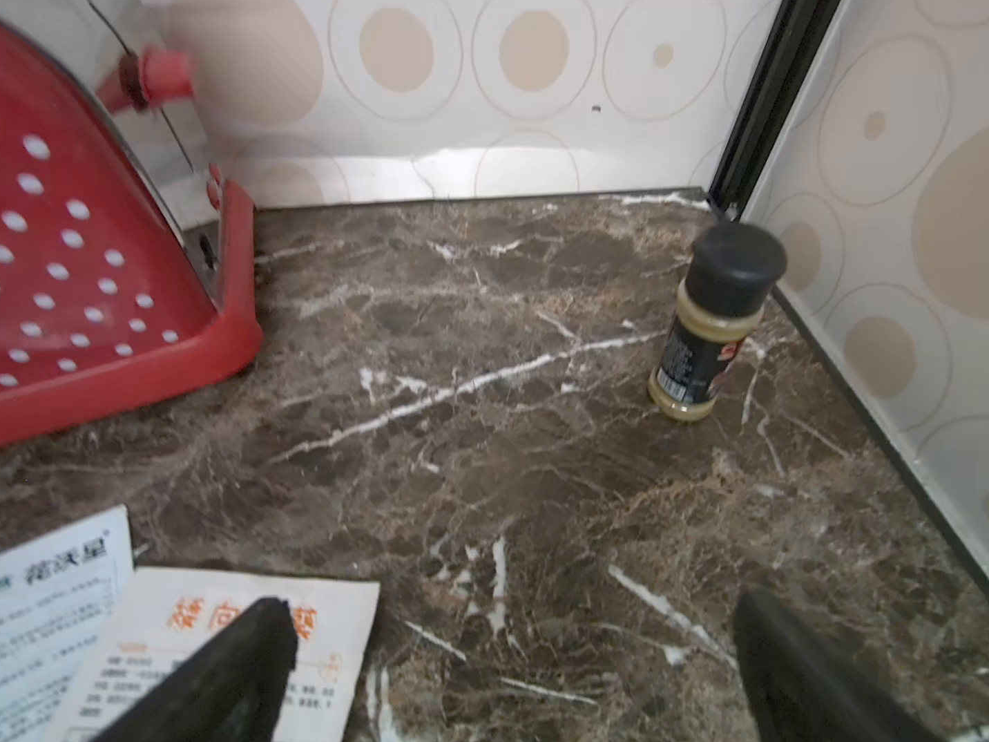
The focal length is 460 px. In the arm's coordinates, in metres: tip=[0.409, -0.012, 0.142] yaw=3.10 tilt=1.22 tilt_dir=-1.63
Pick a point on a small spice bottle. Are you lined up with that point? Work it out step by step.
Small spice bottle: pixel (711, 322)
Going straight down, the gripper lands at: (503, 715)
Offset right in the picture ≈ 0.096 m
Offset up in the picture ≈ 0.133 m
Picture right, in the arm's axes = (cos(yaw), sin(yaw)) = (cos(3.10), sin(3.10)) = (-0.999, 0.042)
Picture up, in the arm's axes = (-sin(yaw), cos(yaw)) = (-0.042, -0.999)
Move = offset right × picture right + offset up × picture up = 0.096 × (-0.999, 0.042) + 0.133 × (-0.042, -0.999) = (-0.101, -0.129) m
Target = tip + move = (0.409, -0.012) + (-0.101, -0.129) = (0.308, -0.141) m
Length of the move = √((-0.101)² + (-0.129)²) = 0.164 m
Lined up (within 0.02 m)? 0.164 ≥ 0.02, so no
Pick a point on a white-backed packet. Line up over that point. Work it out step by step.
White-backed packet: pixel (324, 626)
Going straight down, the gripper lands at: (503, 715)
Offset right in the picture ≈ -0.077 m
Offset up in the picture ≈ 0.027 m
Picture right, in the arm's axes = (cos(yaw), sin(yaw)) = (cos(3.10), sin(3.10)) = (-0.999, 0.042)
Picture up, in the arm's axes = (-sin(yaw), cos(yaw)) = (-0.042, -0.999)
Move = offset right × picture right + offset up × picture up = -0.077 × (-0.999, 0.042) + 0.027 × (-0.042, -0.999) = (0.076, -0.030) m
Target = tip + move = (0.409, -0.012) + (0.076, -0.030) = (0.485, -0.042) m
Length of the move = √(0.076² + (-0.030)²) = 0.082 m
Lined up before the move (within 0.02 m)? 0.082 ≥ 0.02, so no
